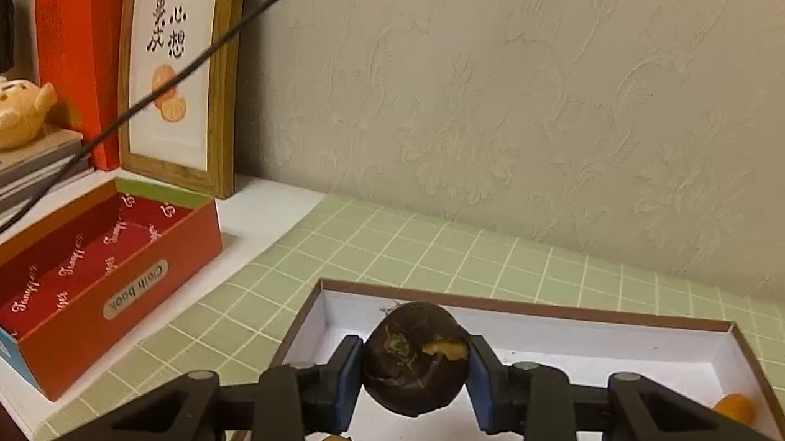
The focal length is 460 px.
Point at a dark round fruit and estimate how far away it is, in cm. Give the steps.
Location: (414, 363)
Edges: (380, 404), (453, 318)
Apparent size = √((453 - 380)² + (404 - 318)²) = 113 px
Physical size ≈ 3.6 cm
Distance = focal length × physical size / apparent size = 460 × 3.6 / 113 = 14.7 cm
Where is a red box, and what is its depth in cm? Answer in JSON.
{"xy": [52, 298], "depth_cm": 34.1}
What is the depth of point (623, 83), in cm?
39.8
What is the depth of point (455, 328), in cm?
14.8
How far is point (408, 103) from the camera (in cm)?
49.1
